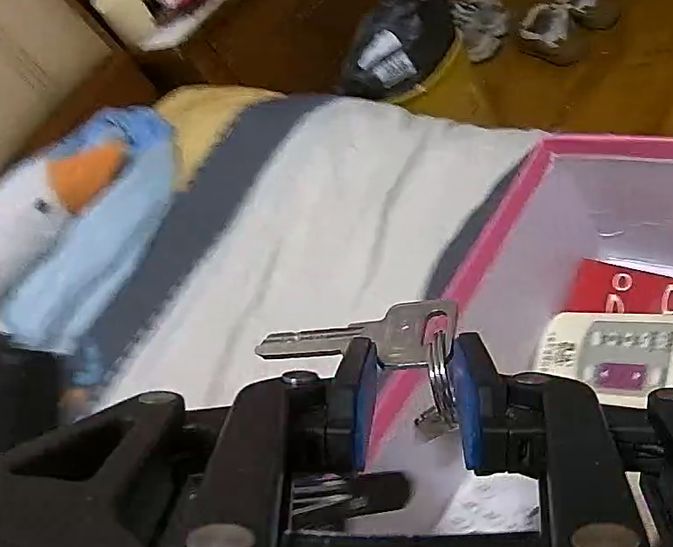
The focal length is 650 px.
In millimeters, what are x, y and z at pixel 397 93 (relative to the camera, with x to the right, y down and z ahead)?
(94, -287, 1010)

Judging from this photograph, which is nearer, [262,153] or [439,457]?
[439,457]

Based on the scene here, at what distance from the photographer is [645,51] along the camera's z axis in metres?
1.085

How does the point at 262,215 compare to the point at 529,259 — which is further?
the point at 262,215

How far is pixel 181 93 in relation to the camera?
99.3 centimetres

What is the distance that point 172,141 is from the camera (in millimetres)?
846

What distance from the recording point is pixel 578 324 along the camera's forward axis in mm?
331

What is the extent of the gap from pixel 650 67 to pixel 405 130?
0.713 m

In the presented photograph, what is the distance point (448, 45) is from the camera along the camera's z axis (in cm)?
100.6

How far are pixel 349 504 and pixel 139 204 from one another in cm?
59.5

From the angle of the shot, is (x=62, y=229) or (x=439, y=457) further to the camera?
(x=62, y=229)

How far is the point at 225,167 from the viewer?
2.467 ft

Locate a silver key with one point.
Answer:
[360,339]

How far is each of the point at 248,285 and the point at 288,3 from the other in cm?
64.0

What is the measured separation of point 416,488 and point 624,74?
3.376ft

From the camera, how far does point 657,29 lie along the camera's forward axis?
109.6 centimetres

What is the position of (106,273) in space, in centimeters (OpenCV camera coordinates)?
(-27.3, 0.4, 74.1)

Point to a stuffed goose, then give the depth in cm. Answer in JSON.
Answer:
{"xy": [10, 230], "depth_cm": 74.8}

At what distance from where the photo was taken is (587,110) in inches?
42.87
